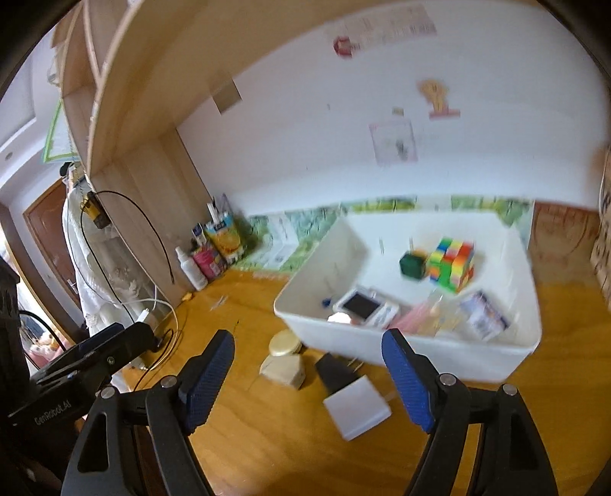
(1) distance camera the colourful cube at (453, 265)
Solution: Approximately 28.3 cm.
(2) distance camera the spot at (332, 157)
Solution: Approximately 39.9 cm.
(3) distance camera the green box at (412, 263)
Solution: Approximately 34.1 cm.
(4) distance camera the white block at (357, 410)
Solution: Approximately 20.9 cm.
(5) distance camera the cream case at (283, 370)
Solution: Approximately 29.1 cm.
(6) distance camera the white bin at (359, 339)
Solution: Approximately 24.0 cm.
